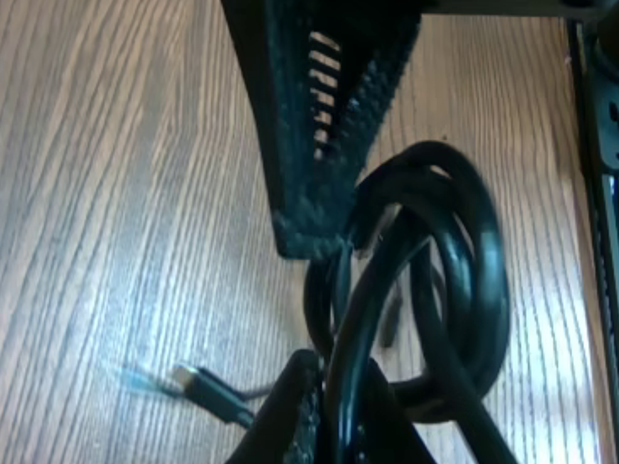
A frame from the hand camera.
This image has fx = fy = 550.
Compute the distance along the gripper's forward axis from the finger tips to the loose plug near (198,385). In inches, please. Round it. 6 in
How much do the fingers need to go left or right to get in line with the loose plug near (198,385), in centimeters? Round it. Left by 8 cm
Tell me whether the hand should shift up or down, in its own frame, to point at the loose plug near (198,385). Down
